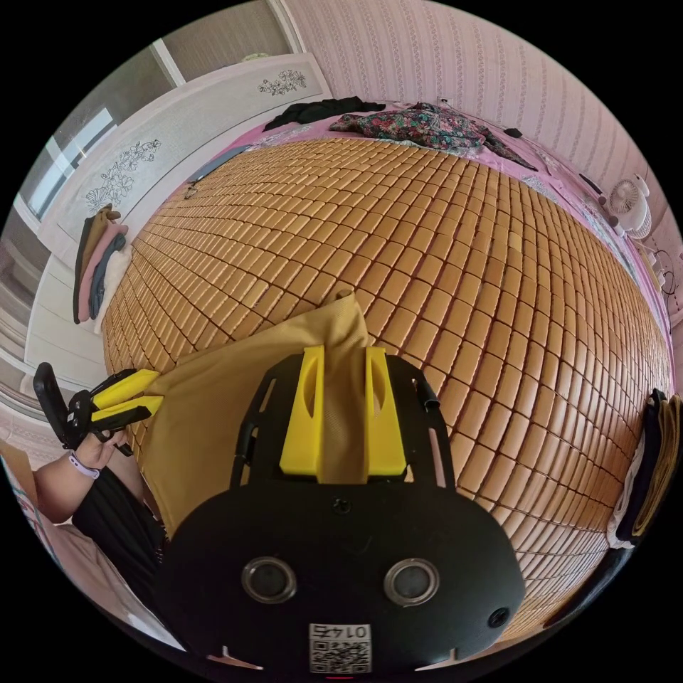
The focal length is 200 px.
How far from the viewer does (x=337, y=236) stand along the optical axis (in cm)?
19.9

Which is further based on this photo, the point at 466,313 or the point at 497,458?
the point at 466,313

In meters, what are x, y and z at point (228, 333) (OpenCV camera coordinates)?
(-0.113, -0.015, 0.179)

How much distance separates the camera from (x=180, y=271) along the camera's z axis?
0.238 m

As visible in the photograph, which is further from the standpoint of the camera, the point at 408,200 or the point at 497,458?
the point at 408,200

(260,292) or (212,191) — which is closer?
(260,292)

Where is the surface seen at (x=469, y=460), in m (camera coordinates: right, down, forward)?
(0.089, 0.079, 0.112)

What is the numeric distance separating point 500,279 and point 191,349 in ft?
1.078

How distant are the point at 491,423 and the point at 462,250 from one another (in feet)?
0.539

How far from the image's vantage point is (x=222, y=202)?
0.296 m

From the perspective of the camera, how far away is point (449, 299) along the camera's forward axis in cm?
15.7

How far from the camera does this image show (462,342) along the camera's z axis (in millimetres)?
143

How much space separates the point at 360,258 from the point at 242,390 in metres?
0.163

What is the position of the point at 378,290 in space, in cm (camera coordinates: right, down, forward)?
(3.1, -5.1, 17.1)

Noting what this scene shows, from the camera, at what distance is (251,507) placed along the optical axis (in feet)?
0.135

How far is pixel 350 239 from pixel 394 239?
47mm

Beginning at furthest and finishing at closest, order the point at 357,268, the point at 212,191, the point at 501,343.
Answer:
the point at 212,191, the point at 357,268, the point at 501,343

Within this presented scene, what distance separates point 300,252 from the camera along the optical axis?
0.651 feet

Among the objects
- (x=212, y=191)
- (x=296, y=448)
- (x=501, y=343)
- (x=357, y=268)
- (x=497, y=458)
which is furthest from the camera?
(x=212, y=191)

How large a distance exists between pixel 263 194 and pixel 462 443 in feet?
1.382

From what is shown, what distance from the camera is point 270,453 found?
0.062 metres

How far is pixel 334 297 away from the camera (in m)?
0.174

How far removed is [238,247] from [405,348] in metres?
0.238
